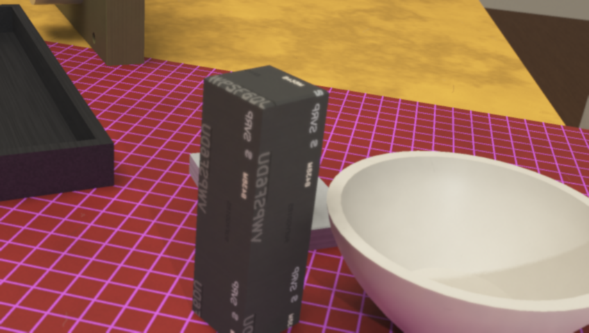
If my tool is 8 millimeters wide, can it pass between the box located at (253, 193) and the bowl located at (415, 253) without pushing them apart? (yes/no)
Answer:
No.
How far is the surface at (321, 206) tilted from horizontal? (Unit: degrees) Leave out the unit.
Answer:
0
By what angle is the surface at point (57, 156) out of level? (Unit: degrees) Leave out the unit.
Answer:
90
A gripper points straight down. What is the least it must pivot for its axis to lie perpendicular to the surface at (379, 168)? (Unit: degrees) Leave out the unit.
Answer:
77
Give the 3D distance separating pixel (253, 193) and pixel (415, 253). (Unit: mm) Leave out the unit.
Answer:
88
